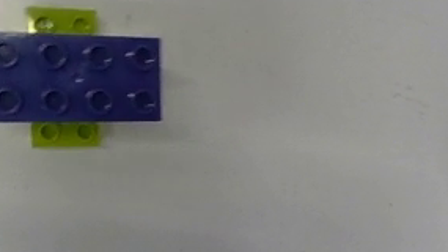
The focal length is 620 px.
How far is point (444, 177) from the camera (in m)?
0.390
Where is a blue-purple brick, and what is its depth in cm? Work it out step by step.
Position in the image: (73, 77)
Opposite edges: (70, 35), (70, 122)
Span in pixels = 122 - 35 = 87 px
Actual span ~ 3.1 cm
Distance from the camera = focal length * actual span / span in pixels = 620 * 3.1 / 87 = 22.1 cm
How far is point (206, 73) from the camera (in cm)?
32.5
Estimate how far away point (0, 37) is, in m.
0.211
